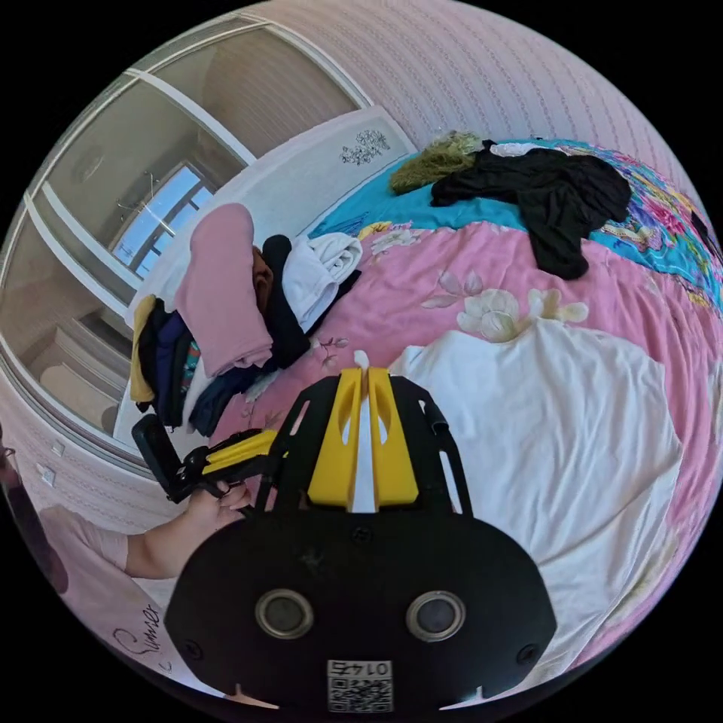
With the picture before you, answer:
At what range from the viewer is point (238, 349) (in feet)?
0.978

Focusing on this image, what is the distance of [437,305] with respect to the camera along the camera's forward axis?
0.901ft

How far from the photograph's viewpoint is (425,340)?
0.264m

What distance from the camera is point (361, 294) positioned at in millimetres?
386

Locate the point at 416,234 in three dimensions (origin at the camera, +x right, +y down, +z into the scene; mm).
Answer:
(125, -295, 405)

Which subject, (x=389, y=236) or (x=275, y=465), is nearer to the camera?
(x=275, y=465)

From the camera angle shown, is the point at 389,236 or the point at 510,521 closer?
the point at 510,521

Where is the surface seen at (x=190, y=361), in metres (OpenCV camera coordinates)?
(-0.473, -0.019, 0.478)

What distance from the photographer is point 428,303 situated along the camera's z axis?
285 mm

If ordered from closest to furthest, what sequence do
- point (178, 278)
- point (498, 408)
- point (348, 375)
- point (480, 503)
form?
1. point (348, 375)
2. point (480, 503)
3. point (498, 408)
4. point (178, 278)

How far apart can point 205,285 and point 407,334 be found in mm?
356

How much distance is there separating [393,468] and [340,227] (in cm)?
92.0

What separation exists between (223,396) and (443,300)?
58.6cm

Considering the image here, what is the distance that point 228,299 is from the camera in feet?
0.975

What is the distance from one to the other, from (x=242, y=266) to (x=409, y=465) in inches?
14.76

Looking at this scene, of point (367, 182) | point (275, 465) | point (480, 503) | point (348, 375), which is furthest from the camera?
point (367, 182)

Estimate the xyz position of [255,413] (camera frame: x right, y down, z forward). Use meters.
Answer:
(-0.216, 0.095, 0.399)

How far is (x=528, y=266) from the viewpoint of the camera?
220mm

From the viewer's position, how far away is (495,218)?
0.297 meters

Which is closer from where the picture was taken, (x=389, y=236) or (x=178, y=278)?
(x=389, y=236)

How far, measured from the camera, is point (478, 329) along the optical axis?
22.9cm

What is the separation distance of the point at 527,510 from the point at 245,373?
1.641 ft

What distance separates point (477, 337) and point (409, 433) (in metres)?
0.201
